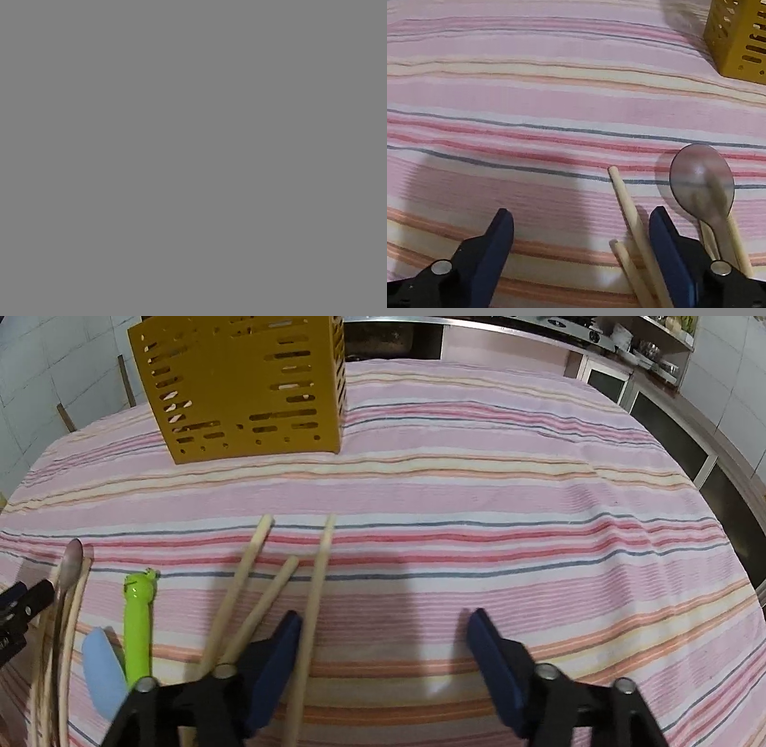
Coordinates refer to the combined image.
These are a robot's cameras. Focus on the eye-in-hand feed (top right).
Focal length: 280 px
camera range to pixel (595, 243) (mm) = 123
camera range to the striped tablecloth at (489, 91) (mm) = 186
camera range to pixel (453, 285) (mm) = 69
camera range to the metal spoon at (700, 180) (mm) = 128
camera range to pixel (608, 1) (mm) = 283
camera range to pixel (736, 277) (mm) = 68
